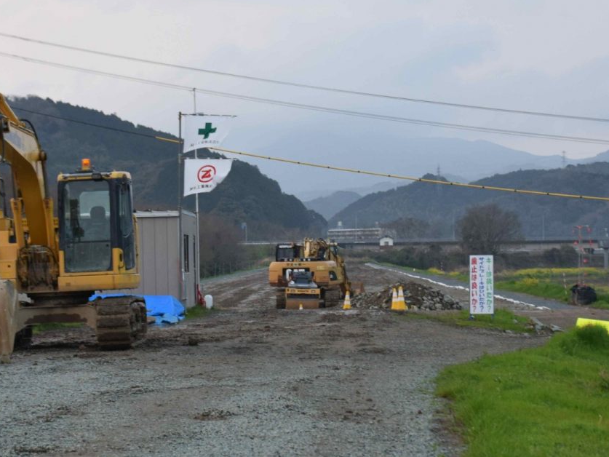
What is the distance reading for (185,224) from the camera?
3135cm

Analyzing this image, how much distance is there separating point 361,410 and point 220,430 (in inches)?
89.3

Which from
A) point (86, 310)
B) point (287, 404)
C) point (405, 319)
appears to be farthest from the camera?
point (405, 319)

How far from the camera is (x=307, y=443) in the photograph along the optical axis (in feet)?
30.2

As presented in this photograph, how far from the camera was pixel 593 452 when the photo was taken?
30.0 feet

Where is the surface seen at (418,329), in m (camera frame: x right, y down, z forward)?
(2.98, 2.63, 25.19)

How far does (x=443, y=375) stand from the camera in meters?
15.2

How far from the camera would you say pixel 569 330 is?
24.7 m

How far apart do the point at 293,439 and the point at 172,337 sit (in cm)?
1278

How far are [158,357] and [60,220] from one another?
3.53 meters

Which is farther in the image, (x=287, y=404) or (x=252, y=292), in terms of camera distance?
(x=252, y=292)

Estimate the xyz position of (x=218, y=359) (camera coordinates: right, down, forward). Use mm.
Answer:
(-1527, 2337, 17079)

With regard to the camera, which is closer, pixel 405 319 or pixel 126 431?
pixel 126 431

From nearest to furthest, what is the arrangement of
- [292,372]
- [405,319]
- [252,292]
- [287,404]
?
1. [287,404]
2. [292,372]
3. [405,319]
4. [252,292]

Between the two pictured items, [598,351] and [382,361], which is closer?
[382,361]

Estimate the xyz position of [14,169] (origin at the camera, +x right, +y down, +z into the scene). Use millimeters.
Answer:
(-5479, -1102, 18112)

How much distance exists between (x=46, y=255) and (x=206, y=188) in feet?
46.9

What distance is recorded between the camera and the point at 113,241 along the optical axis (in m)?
18.7

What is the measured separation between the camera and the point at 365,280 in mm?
61801

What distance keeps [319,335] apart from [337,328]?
2066mm

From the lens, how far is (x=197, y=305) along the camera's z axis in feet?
106

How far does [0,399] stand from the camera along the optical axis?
39.1 ft

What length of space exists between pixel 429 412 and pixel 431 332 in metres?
12.9
